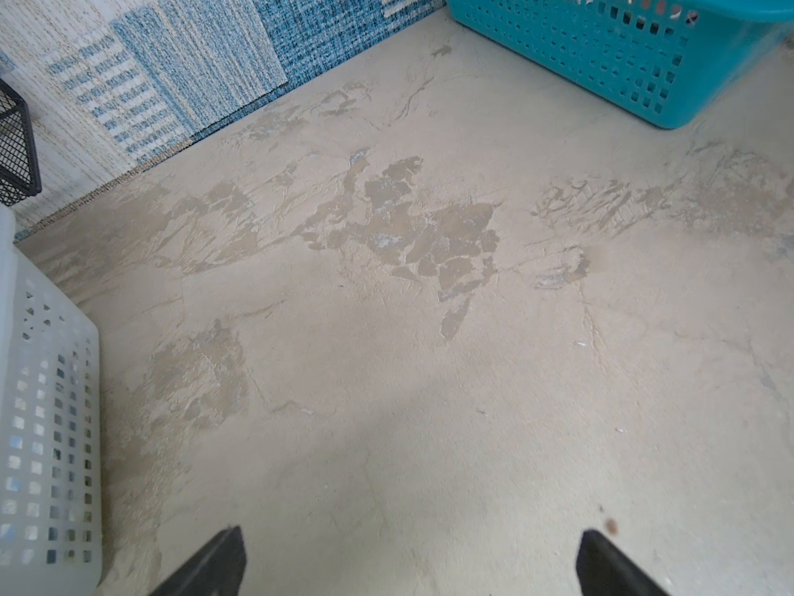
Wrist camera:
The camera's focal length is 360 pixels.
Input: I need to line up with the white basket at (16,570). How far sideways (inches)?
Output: 7.2 in left
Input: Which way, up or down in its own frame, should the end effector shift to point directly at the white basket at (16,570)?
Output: down
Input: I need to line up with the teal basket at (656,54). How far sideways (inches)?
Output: 7.1 in right
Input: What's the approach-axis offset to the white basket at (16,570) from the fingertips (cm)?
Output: ~3.9 cm
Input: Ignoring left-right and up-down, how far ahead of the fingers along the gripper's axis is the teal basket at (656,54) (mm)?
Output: ~242 mm
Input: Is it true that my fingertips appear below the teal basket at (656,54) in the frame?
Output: yes
